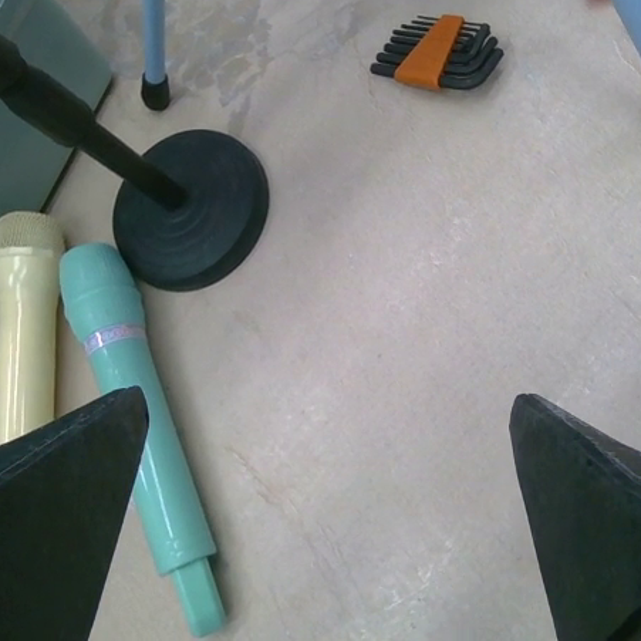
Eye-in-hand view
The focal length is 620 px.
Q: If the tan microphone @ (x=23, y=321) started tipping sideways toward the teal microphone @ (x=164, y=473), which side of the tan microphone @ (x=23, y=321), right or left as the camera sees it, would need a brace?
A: right
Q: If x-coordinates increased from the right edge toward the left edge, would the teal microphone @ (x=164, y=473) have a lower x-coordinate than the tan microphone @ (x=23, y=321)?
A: yes
